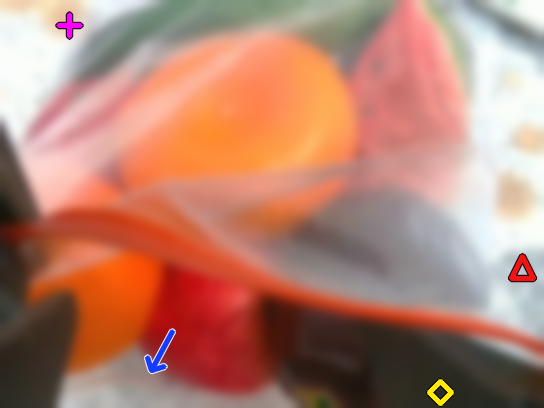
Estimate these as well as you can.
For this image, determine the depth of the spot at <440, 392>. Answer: It's roughly 9.8 cm from the lens.
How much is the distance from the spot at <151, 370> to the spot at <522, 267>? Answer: Approximately 20.3 cm.
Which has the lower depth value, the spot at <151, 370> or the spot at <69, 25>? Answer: The spot at <151, 370> is nearer the lens.
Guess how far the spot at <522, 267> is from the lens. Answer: I'd say 28.4 cm.
